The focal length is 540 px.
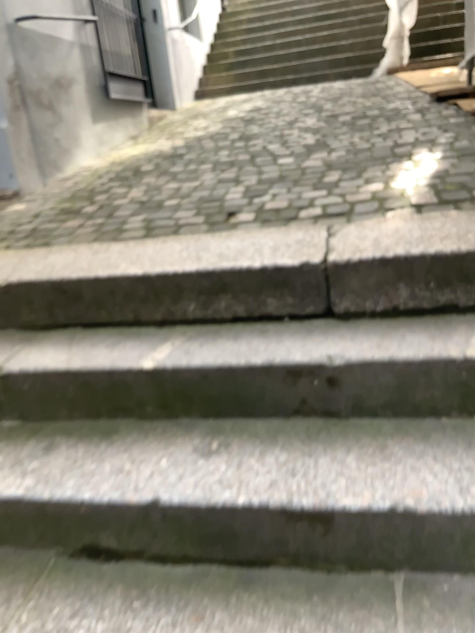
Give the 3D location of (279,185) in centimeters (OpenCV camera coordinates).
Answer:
(19, -55, 239)

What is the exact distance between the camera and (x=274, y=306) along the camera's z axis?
4.89ft

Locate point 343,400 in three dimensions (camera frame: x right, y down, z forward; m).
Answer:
(0.26, 0.22, 1.28)

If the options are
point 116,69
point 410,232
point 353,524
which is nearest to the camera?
point 353,524

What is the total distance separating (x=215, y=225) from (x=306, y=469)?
3.60 feet

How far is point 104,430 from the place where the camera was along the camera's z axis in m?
1.41

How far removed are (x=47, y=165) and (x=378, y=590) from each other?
2851 mm

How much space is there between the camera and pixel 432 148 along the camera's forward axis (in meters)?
2.62

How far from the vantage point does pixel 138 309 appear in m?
1.62

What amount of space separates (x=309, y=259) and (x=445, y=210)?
64 cm

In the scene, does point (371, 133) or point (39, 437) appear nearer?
point (39, 437)

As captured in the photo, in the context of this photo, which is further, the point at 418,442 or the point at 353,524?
the point at 418,442

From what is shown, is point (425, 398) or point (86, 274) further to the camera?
point (86, 274)

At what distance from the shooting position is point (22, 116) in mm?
2902

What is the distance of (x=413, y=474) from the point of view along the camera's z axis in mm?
1101

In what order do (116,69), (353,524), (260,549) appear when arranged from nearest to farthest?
(353,524) < (260,549) < (116,69)

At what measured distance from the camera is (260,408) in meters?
1.33

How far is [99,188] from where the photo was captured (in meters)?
2.92

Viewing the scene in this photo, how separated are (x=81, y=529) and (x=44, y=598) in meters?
0.15

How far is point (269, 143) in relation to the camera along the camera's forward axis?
134 inches

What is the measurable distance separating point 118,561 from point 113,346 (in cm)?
57

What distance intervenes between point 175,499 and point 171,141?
334 cm

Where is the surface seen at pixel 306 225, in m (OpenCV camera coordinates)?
(0.24, -0.29, 1.84)
